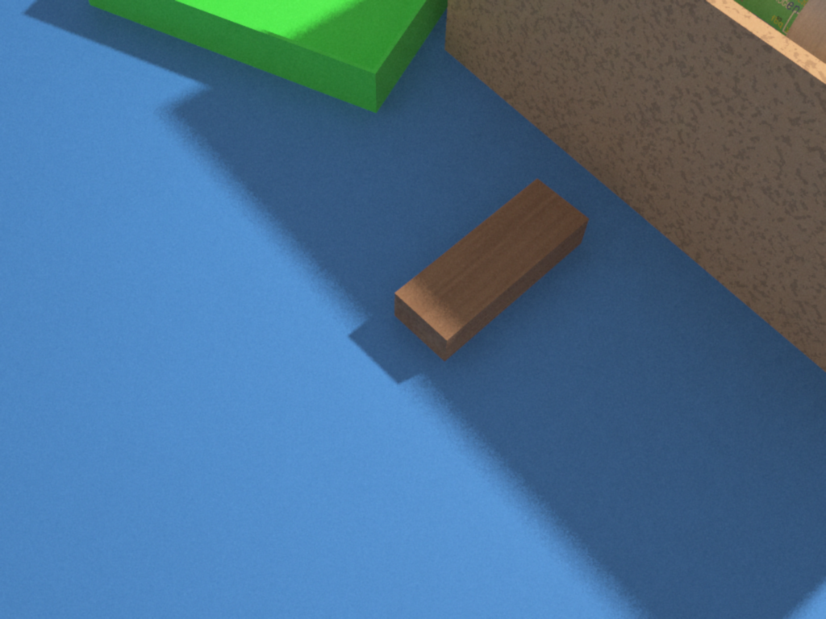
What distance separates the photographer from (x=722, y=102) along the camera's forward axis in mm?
335

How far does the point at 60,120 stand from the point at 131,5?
0.075 metres

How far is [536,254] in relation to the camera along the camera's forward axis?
1.244ft

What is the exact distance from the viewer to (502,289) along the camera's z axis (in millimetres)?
370

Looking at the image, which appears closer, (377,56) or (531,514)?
(531,514)

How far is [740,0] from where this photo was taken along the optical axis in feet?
1.465

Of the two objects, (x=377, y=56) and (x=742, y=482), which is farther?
(x=377, y=56)

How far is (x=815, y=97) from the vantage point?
300mm

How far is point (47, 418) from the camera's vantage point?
1.173 ft

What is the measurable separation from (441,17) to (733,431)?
0.264 meters

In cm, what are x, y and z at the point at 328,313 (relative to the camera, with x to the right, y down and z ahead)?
(-3.7, 0.2, 38.5)

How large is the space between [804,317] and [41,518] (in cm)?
31.4

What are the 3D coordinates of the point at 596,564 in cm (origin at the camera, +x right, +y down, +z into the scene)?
(6.9, 9.6, 33.3)

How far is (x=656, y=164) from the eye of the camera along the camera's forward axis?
0.385 metres

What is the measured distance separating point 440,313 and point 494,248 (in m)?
0.040

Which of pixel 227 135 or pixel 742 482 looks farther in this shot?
pixel 227 135

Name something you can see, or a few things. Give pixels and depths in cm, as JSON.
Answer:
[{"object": "block", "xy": [490, 268], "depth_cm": 37.5}]

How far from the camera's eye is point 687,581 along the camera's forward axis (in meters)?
0.330
